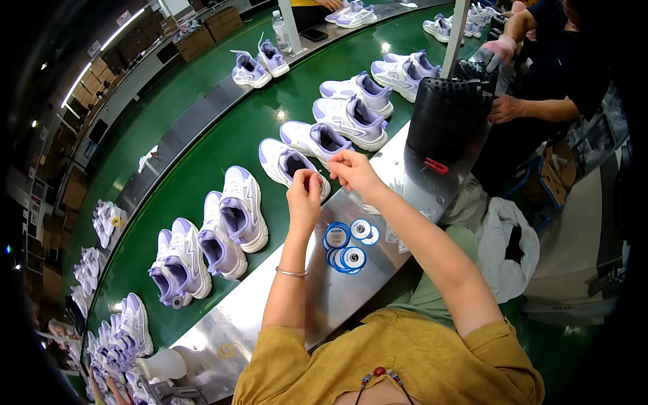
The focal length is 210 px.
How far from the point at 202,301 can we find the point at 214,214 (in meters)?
0.274

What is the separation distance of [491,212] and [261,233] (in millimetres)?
1152

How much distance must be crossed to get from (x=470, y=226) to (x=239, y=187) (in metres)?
1.149

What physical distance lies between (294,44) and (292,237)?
0.834 meters

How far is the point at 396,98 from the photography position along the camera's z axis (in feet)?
2.075

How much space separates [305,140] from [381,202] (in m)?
0.279

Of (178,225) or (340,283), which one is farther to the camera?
(178,225)

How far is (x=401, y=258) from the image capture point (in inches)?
16.80

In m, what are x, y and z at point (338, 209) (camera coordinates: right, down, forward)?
(0.046, 0.040, 0.509)

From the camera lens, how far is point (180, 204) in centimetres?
61.2

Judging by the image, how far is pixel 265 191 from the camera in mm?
577

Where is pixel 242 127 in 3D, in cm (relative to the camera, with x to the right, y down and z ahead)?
(-27.7, -23.5, 68.2)

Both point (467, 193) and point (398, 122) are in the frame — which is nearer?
point (398, 122)

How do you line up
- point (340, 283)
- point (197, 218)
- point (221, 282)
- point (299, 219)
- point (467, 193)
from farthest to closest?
point (467, 193), point (197, 218), point (221, 282), point (340, 283), point (299, 219)

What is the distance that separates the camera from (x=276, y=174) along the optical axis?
545 millimetres

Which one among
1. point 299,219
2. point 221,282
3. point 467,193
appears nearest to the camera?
point 299,219

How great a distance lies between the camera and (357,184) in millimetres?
352

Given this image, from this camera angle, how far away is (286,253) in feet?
1.190

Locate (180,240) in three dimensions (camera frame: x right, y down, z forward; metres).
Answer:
(-0.404, 0.137, 0.488)

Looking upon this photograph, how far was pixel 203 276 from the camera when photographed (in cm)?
47.8

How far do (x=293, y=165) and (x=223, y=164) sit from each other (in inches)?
11.80

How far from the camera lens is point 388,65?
1.997 feet
